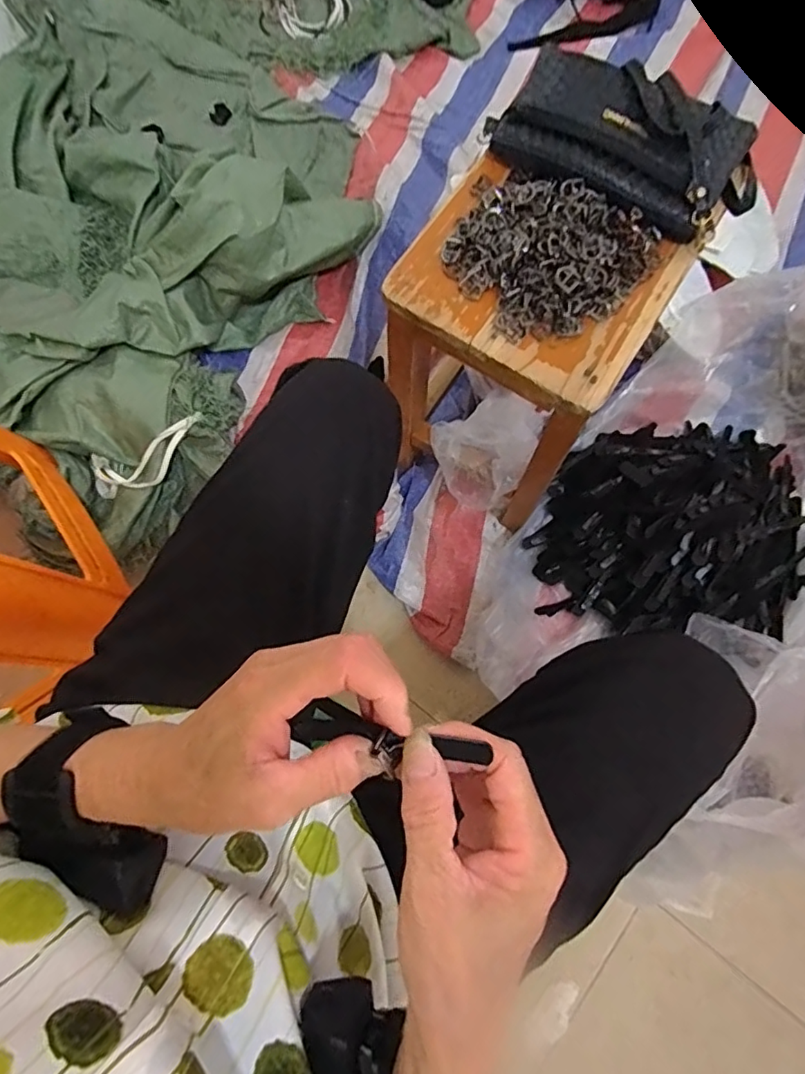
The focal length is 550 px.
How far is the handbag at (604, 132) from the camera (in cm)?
50.3
